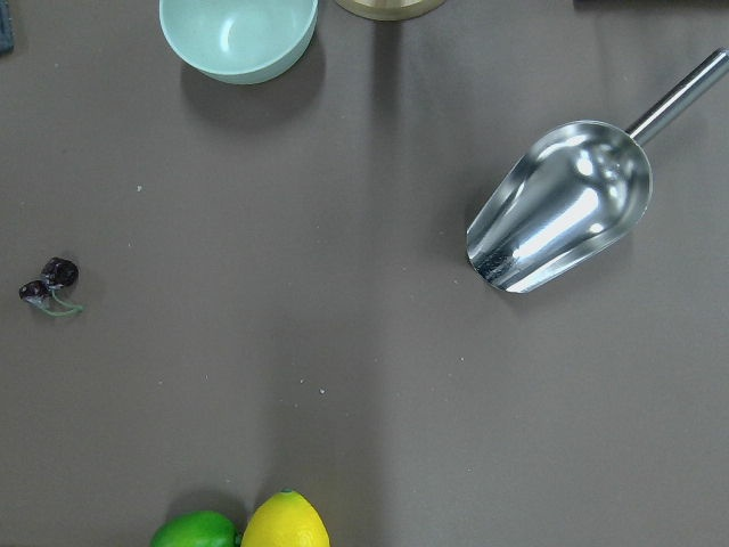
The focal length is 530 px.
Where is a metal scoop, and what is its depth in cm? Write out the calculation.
Pixel: (575, 194)
Edges: (577, 121), (638, 219)
Size in pixels = √((638 - 577)² + (219 - 121)²) = 115 px
Real size ≈ 8.9 cm
Distance = focal length × real size / size in pixels = 530 × 8.9 / 115 = 41.0 cm
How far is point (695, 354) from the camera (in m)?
0.416
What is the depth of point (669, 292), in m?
0.424
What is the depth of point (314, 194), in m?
0.464
